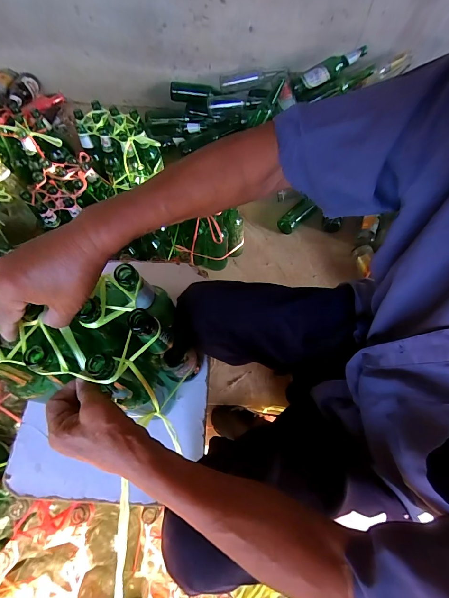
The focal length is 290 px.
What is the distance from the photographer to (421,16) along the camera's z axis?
0.96m

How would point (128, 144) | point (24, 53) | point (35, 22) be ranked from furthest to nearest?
point (24, 53)
point (35, 22)
point (128, 144)

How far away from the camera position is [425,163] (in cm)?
23.6

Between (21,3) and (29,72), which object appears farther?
(29,72)

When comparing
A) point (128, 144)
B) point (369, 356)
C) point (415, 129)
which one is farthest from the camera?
point (128, 144)

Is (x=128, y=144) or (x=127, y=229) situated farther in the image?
(x=128, y=144)

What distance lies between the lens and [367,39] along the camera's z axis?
1.01 m

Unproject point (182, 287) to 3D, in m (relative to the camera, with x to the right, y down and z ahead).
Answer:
(-0.091, -0.024, 0.634)

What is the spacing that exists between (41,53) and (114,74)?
0.27 metres

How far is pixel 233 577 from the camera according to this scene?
1.002 feet

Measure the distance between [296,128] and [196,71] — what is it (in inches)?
45.65

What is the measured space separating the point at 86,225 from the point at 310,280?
2.659ft

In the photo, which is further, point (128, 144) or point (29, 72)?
point (29, 72)

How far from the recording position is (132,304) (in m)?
0.36

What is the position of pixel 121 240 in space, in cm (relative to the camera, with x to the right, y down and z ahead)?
(-10.2, -5.8, 29.1)

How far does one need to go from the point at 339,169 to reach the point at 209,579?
1.397 feet

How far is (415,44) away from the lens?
1027 mm

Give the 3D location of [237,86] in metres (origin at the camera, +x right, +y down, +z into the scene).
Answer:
(0.053, -0.850, 1.181)

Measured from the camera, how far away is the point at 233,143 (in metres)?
0.30

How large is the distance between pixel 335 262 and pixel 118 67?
115.3cm

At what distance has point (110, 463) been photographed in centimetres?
28.9

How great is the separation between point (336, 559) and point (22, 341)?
0.38 m

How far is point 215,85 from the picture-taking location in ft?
3.91
